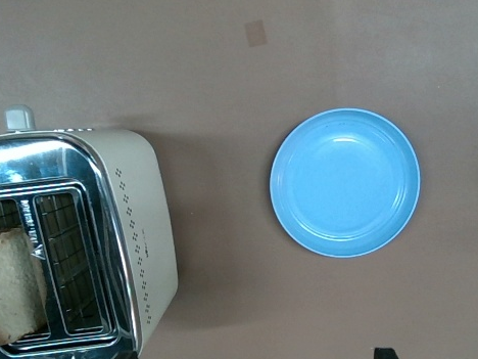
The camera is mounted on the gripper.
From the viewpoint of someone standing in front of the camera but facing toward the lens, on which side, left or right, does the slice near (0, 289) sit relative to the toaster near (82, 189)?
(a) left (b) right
b
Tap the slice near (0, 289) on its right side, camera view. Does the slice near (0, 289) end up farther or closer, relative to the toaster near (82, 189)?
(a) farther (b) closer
a
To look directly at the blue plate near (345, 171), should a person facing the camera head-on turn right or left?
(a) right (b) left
b
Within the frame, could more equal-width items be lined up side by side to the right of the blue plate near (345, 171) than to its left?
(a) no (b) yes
a
